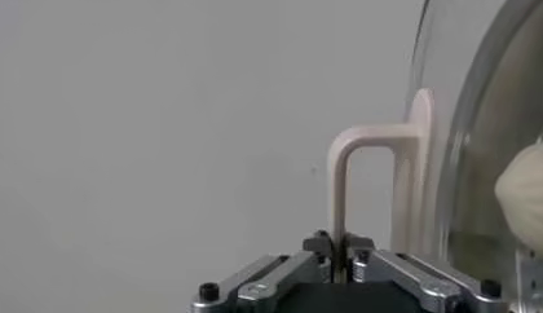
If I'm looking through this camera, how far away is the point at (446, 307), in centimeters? 14.4 cm
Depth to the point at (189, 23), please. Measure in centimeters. 52.6 cm
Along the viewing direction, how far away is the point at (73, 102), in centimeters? 56.0 cm
